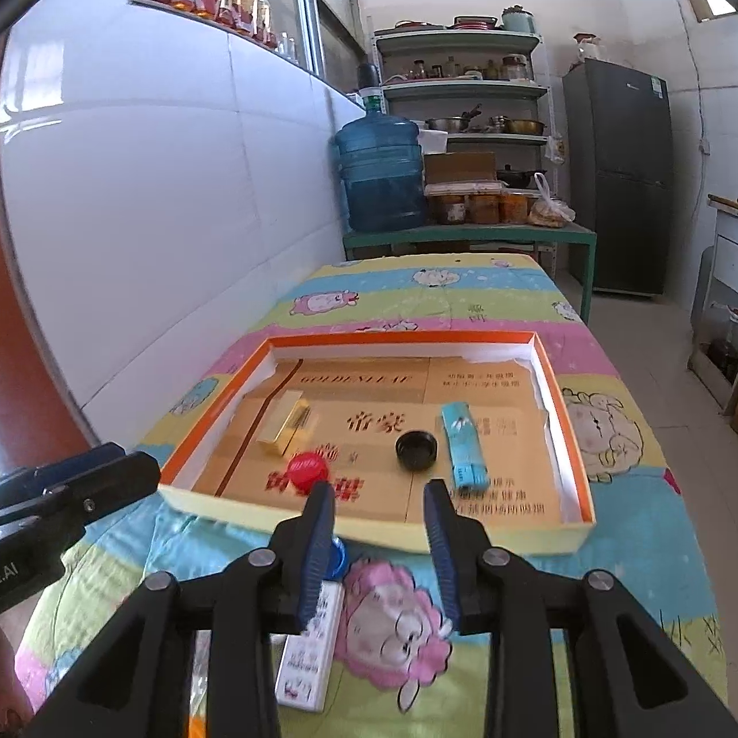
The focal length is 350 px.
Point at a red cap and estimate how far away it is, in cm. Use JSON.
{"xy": [307, 469], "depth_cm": 24.7}
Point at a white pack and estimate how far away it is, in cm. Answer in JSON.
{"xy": [309, 652], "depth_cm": 14.4}
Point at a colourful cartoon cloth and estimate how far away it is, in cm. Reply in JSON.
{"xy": [432, 284], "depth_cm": 57.5}
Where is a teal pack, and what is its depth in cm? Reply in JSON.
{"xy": [463, 444], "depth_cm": 24.6}
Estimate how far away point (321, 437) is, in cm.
28.6
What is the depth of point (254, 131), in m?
0.486
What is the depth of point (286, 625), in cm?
6.5
